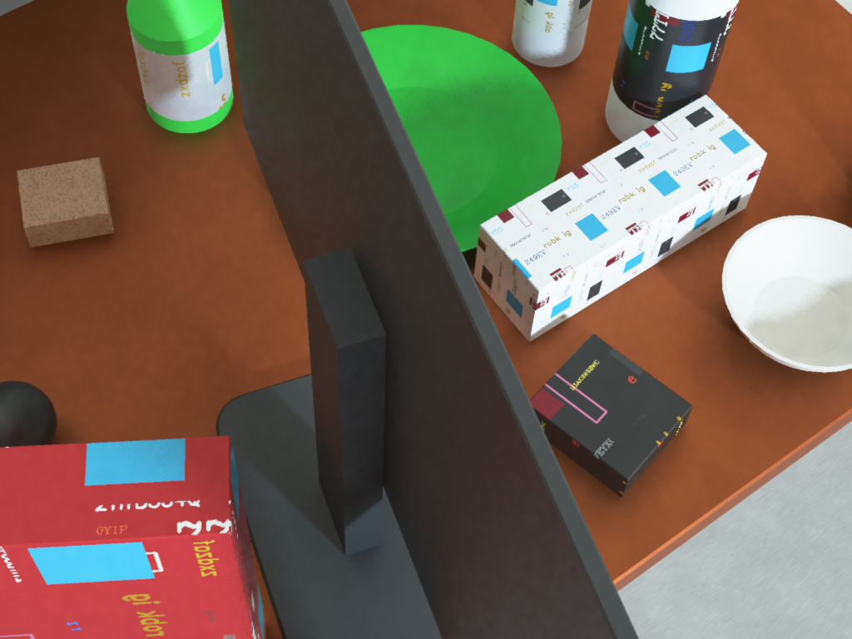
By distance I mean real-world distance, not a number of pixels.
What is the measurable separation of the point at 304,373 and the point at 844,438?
1251 mm

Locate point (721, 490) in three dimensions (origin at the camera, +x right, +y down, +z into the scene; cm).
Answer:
(20.2, 11.7, 95.9)

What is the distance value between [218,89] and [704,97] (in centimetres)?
36.8

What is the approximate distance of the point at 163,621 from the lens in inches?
28.98

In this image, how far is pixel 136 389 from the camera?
3.227 feet

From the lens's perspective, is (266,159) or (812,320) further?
(812,320)

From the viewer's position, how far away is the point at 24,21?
3.794ft

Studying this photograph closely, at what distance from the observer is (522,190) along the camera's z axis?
106.5 cm

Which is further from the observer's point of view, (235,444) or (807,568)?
(807,568)

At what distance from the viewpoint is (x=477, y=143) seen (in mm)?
1102

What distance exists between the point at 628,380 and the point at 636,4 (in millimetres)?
269

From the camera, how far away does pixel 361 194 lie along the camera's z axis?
655 mm

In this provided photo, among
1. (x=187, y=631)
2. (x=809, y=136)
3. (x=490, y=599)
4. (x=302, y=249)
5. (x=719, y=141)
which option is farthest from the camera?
(x=809, y=136)

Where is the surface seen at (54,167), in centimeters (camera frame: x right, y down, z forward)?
(-27.7, -11.3, 104.7)

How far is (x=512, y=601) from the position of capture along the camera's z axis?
0.594 metres

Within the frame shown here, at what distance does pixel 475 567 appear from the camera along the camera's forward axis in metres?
0.650

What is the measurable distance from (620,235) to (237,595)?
407 mm
